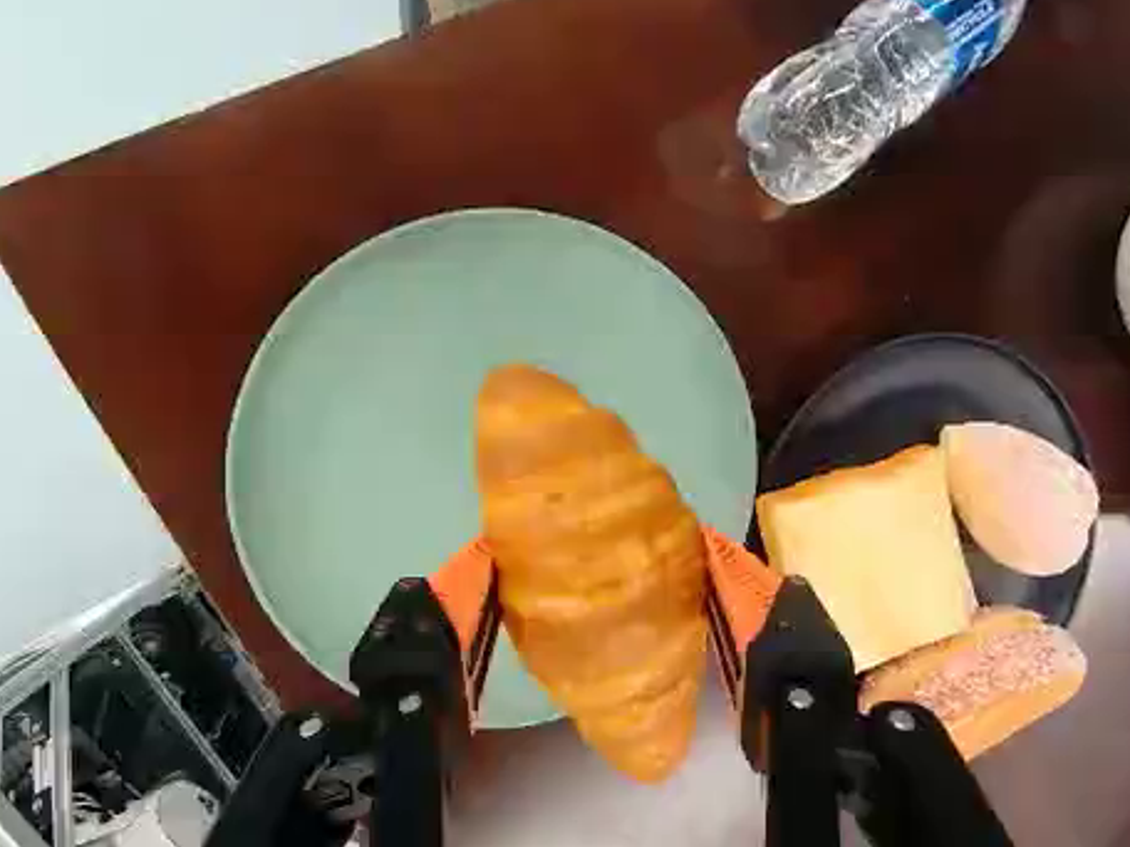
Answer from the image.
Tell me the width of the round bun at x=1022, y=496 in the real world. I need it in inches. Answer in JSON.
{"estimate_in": 3.6}
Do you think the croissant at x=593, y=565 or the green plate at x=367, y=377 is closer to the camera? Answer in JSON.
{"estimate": "croissant"}
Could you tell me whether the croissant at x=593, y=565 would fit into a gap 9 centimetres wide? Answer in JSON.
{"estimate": true}
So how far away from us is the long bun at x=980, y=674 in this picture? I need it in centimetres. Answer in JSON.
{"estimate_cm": 32.9}
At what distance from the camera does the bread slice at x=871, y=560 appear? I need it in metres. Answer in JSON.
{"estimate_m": 0.325}
